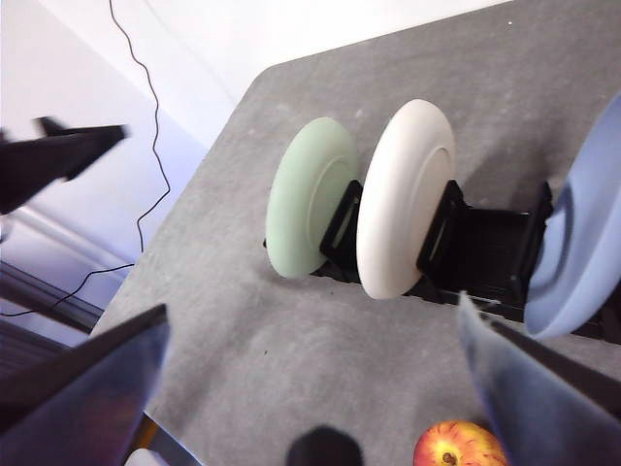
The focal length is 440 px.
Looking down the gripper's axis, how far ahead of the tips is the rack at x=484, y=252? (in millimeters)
323 mm
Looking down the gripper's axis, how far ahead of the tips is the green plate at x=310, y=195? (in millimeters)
339 mm
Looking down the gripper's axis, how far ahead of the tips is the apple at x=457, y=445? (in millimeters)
146 mm
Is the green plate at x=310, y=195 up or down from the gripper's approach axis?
down
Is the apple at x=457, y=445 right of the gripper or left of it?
right
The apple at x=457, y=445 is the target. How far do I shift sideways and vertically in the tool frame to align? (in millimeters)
110 mm right, 209 mm down
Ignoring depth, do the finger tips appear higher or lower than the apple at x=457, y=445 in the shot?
higher
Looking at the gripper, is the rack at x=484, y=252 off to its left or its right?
right
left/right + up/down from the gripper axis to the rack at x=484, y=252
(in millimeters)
183 mm right, 123 mm down
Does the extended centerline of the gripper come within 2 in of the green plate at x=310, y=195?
no
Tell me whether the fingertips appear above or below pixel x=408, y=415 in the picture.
above
